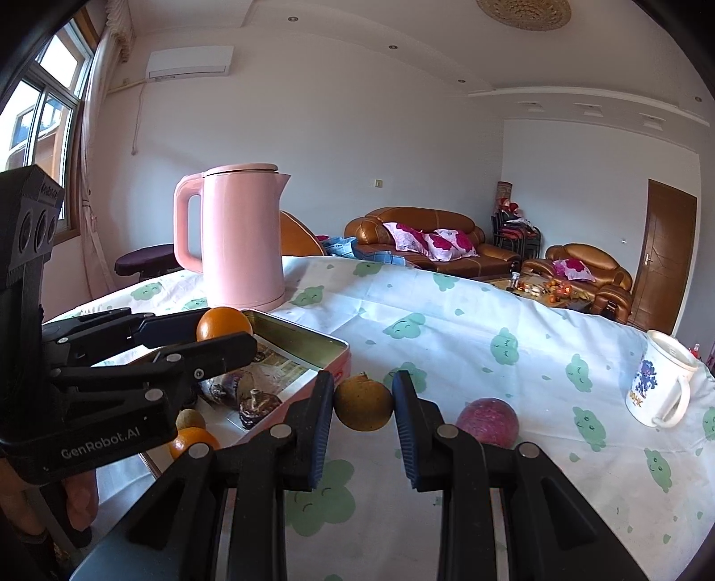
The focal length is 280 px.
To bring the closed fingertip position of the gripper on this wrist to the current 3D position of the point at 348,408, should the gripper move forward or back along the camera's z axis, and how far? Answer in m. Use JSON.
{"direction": "back", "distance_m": 0.020}

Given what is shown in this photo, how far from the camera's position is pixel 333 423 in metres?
0.217

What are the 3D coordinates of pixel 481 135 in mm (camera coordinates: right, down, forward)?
(1861, -2678, 3341)

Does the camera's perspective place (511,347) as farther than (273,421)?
Yes

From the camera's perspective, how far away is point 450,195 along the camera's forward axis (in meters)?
3.411

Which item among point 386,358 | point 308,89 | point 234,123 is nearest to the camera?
point 386,358

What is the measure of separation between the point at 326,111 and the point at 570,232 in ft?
11.902

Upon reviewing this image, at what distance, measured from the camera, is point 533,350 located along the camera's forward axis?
1.085ft

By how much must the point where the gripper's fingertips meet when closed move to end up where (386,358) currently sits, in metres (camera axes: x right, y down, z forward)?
(0.029, 0.023, 0.190)

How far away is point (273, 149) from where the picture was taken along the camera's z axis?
2.126m

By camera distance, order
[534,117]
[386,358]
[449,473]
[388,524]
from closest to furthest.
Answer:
[449,473] < [388,524] < [386,358] < [534,117]

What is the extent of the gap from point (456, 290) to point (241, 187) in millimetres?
355

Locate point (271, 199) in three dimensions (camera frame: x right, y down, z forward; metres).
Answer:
(-0.135, -0.164, 0.374)

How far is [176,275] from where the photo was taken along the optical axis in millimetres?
464

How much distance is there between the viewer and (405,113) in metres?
2.646

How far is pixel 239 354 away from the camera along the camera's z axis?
126 mm

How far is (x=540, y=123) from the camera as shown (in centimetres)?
294.8

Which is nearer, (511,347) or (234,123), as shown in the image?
(511,347)

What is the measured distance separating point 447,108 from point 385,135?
123.1cm

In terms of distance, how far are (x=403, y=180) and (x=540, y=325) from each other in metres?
3.048

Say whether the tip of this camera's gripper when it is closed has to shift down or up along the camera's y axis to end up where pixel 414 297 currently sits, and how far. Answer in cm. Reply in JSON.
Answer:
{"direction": "up", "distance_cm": 5.2}

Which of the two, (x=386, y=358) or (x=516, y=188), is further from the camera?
(x=516, y=188)

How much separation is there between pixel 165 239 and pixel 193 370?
2.518 m

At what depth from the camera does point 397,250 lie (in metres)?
2.311

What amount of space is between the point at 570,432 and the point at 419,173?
3.403m

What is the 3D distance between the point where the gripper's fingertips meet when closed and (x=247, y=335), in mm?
64

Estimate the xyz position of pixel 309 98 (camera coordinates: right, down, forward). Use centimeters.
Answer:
(-50.0, -205.1, 208.0)
